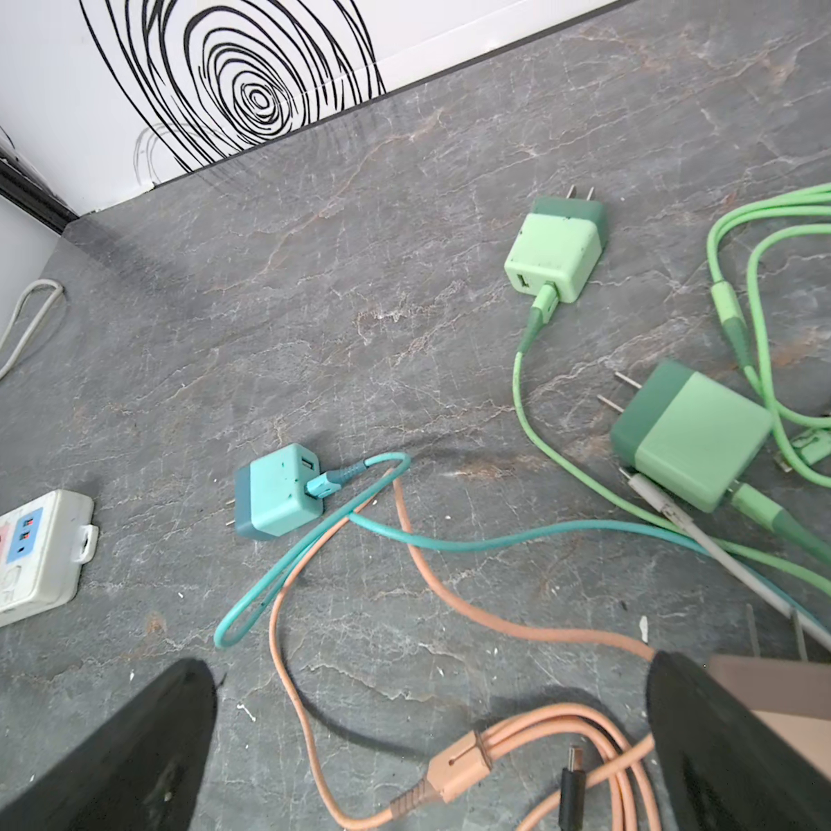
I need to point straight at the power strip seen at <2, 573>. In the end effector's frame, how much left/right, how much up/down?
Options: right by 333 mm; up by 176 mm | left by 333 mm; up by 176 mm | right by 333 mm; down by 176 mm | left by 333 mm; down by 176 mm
left by 333 mm; down by 176 mm
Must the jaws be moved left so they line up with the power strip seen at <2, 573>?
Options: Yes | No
Yes
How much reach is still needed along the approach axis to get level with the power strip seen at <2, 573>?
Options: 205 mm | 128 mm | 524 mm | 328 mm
205 mm
